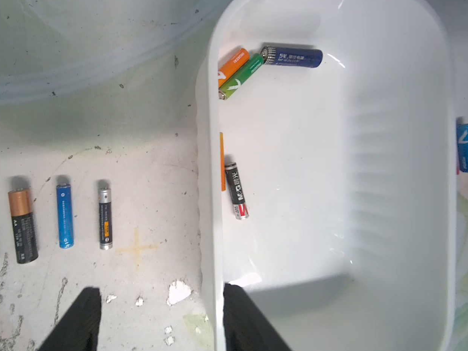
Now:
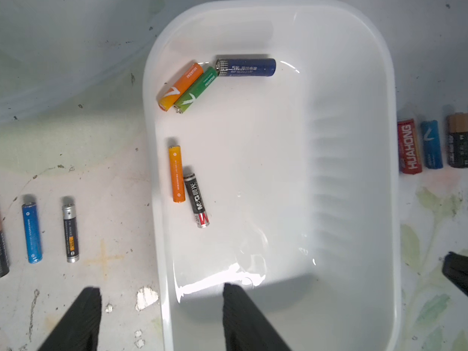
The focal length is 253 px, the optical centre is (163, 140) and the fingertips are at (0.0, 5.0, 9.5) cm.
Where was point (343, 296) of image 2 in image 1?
[385, 296]
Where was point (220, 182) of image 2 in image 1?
[259, 174]
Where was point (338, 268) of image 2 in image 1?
[378, 268]
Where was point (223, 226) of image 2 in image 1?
[261, 219]
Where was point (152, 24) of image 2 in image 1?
[199, 7]
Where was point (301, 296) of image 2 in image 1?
[335, 296]
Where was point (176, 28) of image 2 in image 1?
[243, 3]
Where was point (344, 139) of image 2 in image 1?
[390, 134]
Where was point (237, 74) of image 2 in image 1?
[283, 63]
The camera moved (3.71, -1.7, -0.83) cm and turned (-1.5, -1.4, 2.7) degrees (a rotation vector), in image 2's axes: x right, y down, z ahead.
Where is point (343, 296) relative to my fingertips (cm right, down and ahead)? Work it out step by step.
Same point in image 1: (385, 296)
Lens distortion: small
With the camera's turn undone = (385, 296) rotated by (1.5, 1.4, -2.7) degrees = (400, 280)
Disparity in x = 400 − 343 = 57 px
Pixels from centre = 400 − 163 = 237 px
Depth = (focal length × move right − pixels from centre × move ahead) / disparity = (253 × 3.71 − 237 × (-0.83)) / 57 = (938.63 − (-196.71)) / 57 = 1135.34 / 57 = 19.9 cm
Right of the camera ≈ 14.3 cm
Down from the camera ≈ 11.4 cm
Offset = (right, down, depth) − fingertips = (14.3, 11.4, 19.9) − (0.0, 5.0, 9.5) = (14.3, 6.4, 10.4) cm
Is that point where the fingertips would close? no
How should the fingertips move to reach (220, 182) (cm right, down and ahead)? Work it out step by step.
Same point in image 1: (259, 174)
Lens distortion: small
With the camera's turn undone = (259, 174) rotated by (1.5, 1.4, -2.7) degrees = (267, 163)
Disparity in x = 267 − 220 = 47 px
Pixels from centre = 267 − 163 = 104 px
Depth = (focal length × move right − pixels from centre × move ahead) / disparity = (253 × 3.71 − 104 × (-0.83)) / 47 = (938.63 − (-86.32)) / 47 = 1024.95 / 47 = 21.8 cm
Right of the camera ≈ 4.9 cm
Down from the camera ≈ 3.4 cm
Offset = (right, down, depth) − fingertips = (4.9, 3.4, 21.8) − (0.0, 5.0, 9.5) = (4.9, -1.6, 12.3) cm
Is that point where the fingertips would close? no
